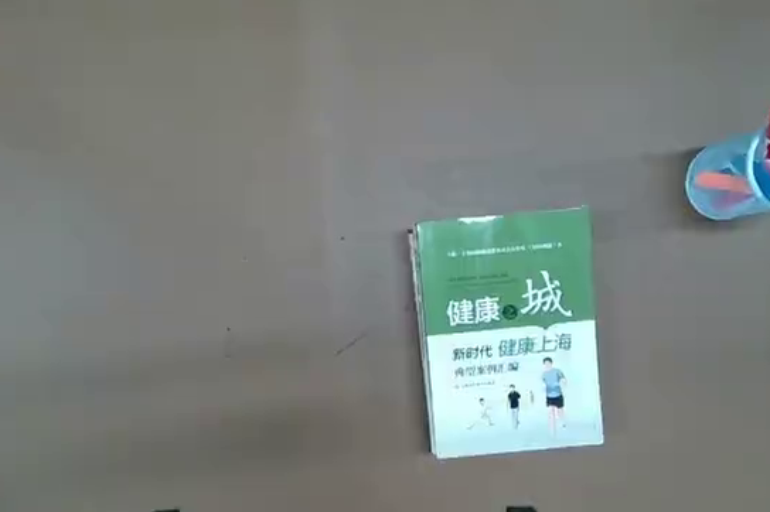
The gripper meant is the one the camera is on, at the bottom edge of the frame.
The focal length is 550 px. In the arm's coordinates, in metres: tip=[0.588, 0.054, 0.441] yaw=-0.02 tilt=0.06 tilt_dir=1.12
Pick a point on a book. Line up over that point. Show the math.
Book: at (506, 292)
Going straight down, the gripper lands at: (363, 346)
Error right in the image ≈ 0.143 m
Error up in the image ≈ 0.057 m
Image right, in the arm's axes = (cos(yaw), sin(yaw)) = (cos(-0.02), sin(-0.02)) = (1.000, -0.020)
Image up, in the arm's axes = (-sin(yaw), cos(yaw)) = (0.020, 1.000)
Move = error right · image right + error up · image up = 0.143 · (1.000, -0.020) + 0.057 · (0.020, 1.000) = (0.144, 0.054) m
Goal = tip + move = (0.588, 0.054) + (0.144, 0.054) = (0.732, 0.108) m
Distance to move = √(0.144² + 0.054²) = 0.154 m
Already lined up (within 0.02 m)? 0.154 ≥ 0.02, so no
